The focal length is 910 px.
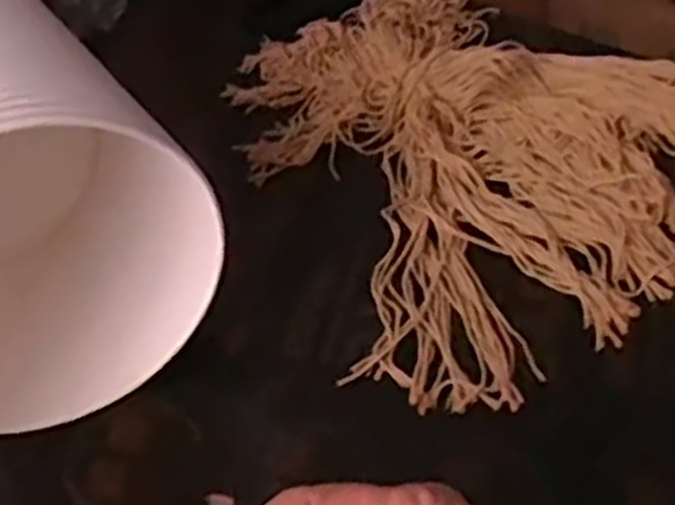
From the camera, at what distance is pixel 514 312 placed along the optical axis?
0.48 m

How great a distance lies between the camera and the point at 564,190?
0.54 meters

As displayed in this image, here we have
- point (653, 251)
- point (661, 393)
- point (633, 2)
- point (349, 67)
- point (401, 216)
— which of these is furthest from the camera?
point (633, 2)

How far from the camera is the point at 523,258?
1.659 ft

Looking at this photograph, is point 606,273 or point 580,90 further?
point 580,90

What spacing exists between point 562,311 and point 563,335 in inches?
0.66

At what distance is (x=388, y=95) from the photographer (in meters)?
0.61

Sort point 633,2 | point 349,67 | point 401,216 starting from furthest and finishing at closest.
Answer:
point 633,2
point 349,67
point 401,216

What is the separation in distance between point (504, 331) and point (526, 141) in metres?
0.16

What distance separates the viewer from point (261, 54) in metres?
0.70

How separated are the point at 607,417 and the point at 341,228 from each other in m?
0.20

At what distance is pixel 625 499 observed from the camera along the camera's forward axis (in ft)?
1.28

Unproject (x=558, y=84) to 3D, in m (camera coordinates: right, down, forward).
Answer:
(0.147, -0.111, 0.598)

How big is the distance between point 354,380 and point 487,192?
0.15 m

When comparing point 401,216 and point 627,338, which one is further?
point 401,216

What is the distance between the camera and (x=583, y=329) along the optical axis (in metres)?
0.46

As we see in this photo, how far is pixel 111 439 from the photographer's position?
1.479 feet

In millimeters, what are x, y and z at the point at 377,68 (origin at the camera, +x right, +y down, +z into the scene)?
(28, -126, 627)

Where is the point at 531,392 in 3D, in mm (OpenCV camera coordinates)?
(93, 67, 436)

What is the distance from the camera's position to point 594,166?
0.54 m

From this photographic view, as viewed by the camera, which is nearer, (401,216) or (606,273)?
(606,273)

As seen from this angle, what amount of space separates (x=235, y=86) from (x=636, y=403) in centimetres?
38.2

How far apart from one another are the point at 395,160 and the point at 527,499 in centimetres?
25.2
